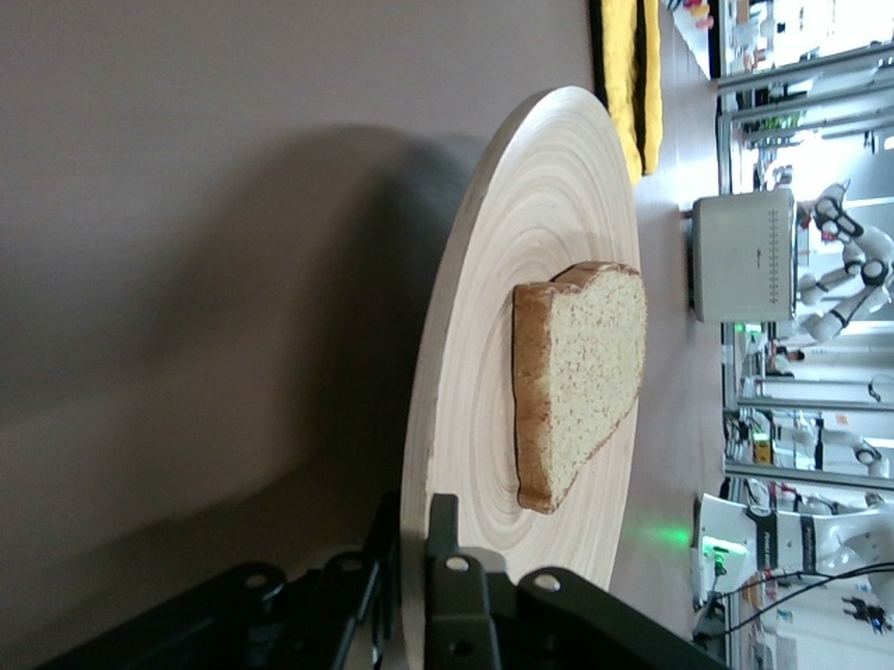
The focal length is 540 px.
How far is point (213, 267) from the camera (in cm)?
16.2
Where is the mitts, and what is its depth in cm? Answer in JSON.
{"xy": [625, 77], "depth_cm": 54.0}
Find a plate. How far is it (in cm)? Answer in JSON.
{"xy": [503, 337], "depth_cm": 23.0}
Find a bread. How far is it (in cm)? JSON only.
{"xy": [580, 378], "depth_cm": 26.4}
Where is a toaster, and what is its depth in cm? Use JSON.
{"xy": [743, 254], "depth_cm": 100.6}
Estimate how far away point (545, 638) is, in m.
0.105
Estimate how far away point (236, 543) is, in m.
0.167
